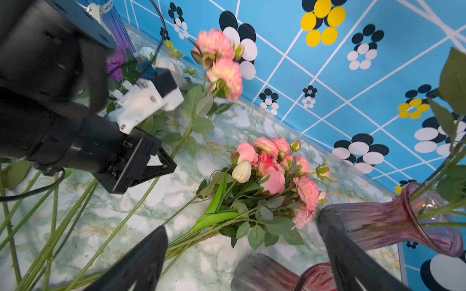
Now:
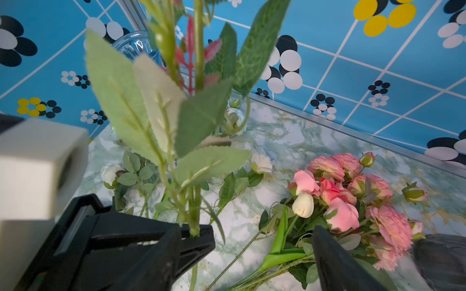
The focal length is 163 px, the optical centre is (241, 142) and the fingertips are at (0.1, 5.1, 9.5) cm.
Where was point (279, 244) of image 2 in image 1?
[215, 206]
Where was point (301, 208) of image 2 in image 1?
[240, 172]
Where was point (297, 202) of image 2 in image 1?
[237, 168]
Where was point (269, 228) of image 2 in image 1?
[207, 192]
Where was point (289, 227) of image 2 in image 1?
[227, 191]
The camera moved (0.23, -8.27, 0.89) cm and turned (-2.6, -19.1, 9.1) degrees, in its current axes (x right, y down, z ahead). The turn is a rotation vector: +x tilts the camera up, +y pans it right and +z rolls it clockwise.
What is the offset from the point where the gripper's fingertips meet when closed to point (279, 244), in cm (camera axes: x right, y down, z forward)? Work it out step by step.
In image 1: (215, 206)
Lens distortion: small
With the camera's turn undone = (215, 206) rotated by (2.6, 19.1, -9.1) degrees = (280, 197)
Disparity in y = 197 - 244 = -47 px
Pixels from centre = 197 - 142 = 55 px
Depth = (focal length · move down - pixels from centre · move ahead) / disparity = (163 · (-8.27) - 55 · 0.89) / (-47) = (-1348.01 - 48.95) / (-47) = -1396.96 / (-47) = 29.7 cm
Right of the camera ≈ 6.9 cm
Down from the camera ≈ 17.4 cm
From the fingertips = (right, down, depth) - fingertips = (6.9, 17.4, 29.7) - (0.1, 5.1, 9.5) = (6.8, 12.3, 20.2) cm
Is that point where the fingertips would close? no
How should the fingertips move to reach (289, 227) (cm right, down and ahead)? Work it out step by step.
In image 1: (227, 191)
Lens distortion: small
With the camera's turn undone = (227, 191) rotated by (2.6, 19.1, -9.1) degrees = (290, 182)
Disparity in y = 182 - 227 = -45 px
Pixels from centre = 182 - 142 = 40 px
Depth = (focal length · move down - pixels from centre · move ahead) / disparity = (163 · (-8.27) - 40 · 0.89) / (-45) = (-1348.01 - 35.6) / (-45) = -1383.61 / (-45) = 30.7 cm
Right of the camera ≈ 9.0 cm
Down from the camera ≈ 15.0 cm
From the fingertips = (right, down, depth) - fingertips = (9.0, 15.0, 30.7) - (0.1, 5.1, 9.5) = (8.9, 9.9, 21.2) cm
Is that point where the fingertips would close? no
